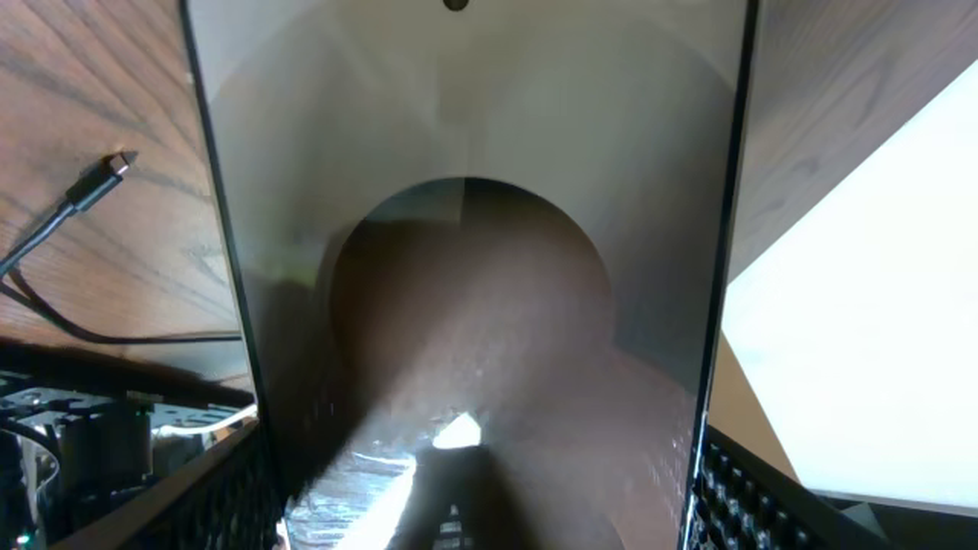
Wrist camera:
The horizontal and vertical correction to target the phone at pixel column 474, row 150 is 0.002m to the left and 0.056m up.
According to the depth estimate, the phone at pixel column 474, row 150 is 0.075m from the camera.
